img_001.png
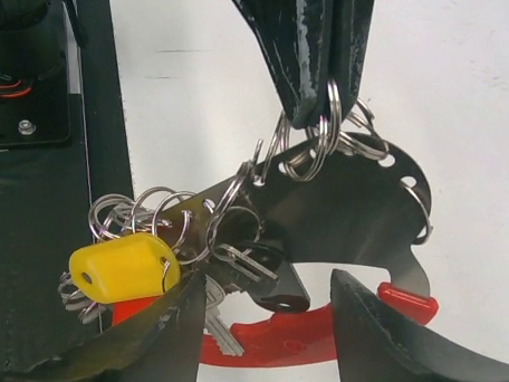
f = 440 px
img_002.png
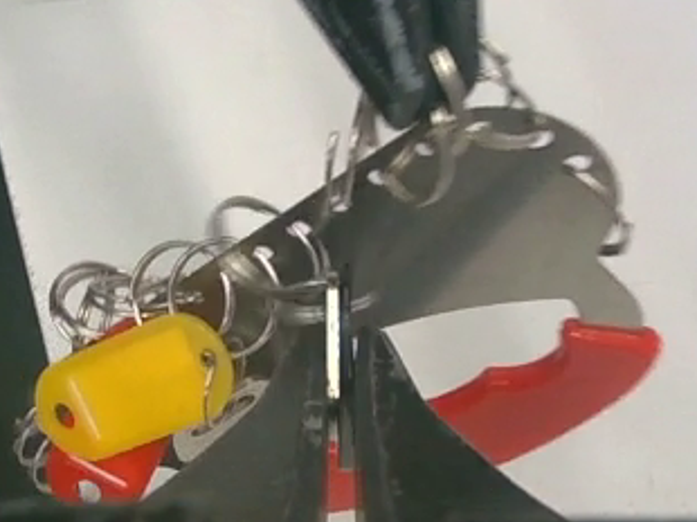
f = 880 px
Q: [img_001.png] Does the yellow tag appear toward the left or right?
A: left
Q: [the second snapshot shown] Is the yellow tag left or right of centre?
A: left
